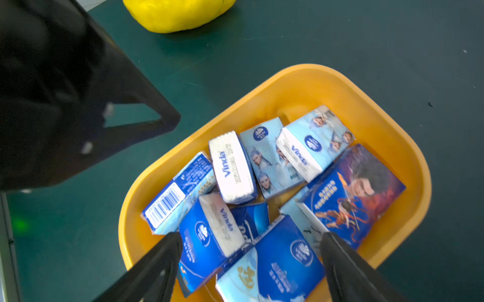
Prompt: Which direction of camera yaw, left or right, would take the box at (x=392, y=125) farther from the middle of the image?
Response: Left

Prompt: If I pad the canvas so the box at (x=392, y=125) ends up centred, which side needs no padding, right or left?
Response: Left

